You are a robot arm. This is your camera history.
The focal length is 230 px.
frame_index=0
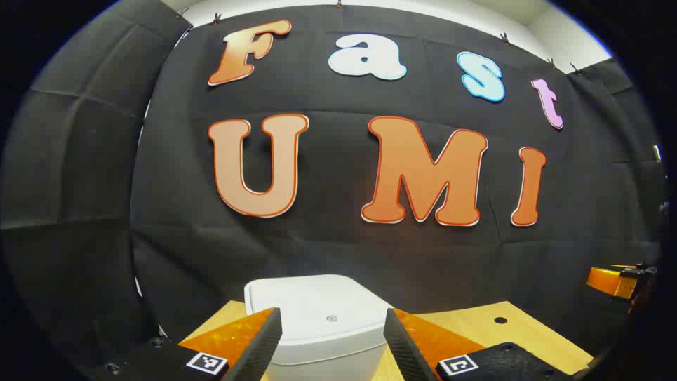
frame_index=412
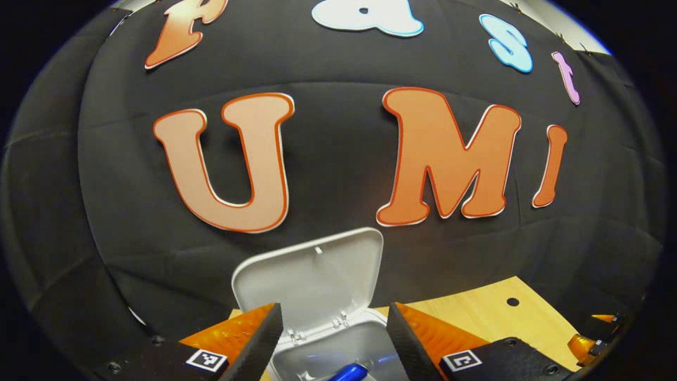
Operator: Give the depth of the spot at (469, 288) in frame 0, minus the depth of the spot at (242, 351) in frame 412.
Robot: 0.555m
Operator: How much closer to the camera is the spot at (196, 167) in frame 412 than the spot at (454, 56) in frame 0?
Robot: 0.184m
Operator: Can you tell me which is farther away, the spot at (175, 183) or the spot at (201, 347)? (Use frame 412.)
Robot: the spot at (175, 183)
